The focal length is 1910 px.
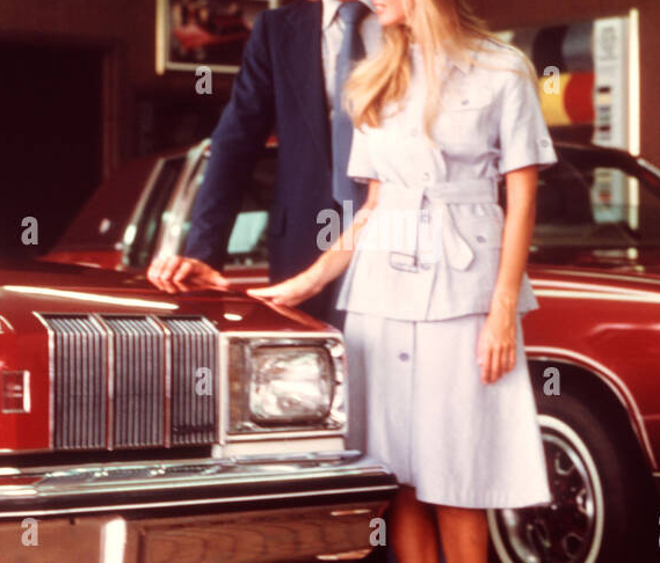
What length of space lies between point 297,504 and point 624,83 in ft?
25.6

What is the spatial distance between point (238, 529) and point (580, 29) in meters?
8.22

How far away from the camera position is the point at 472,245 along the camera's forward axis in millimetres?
4072

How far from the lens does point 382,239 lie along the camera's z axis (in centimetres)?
413

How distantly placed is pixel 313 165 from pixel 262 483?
3.45 ft

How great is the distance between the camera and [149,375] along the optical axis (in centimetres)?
361

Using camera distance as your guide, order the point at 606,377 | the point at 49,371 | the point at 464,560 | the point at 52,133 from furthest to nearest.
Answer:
the point at 52,133
the point at 606,377
the point at 464,560
the point at 49,371

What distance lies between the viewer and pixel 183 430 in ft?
12.0

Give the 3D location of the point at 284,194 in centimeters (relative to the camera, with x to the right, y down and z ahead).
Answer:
(-11, -21, 454)

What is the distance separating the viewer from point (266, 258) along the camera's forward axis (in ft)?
19.9

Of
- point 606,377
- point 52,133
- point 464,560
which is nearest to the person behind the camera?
point 464,560

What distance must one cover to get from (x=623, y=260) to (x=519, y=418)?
67.1 inches

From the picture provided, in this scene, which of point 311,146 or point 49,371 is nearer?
point 49,371

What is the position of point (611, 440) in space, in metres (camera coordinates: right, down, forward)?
(0.77, 0.44, 5.23)

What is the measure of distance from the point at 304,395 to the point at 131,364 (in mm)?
430

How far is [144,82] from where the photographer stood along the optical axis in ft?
39.3

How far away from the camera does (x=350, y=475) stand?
3.80 metres

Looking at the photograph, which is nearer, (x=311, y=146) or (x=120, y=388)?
(x=120, y=388)

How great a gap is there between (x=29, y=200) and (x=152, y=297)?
8200 millimetres

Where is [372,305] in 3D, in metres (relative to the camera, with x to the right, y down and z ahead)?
(0.09, 0.05, 4.12)

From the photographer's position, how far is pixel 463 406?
4060 millimetres

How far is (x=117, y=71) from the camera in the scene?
11869mm

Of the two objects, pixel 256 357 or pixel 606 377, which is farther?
pixel 606 377
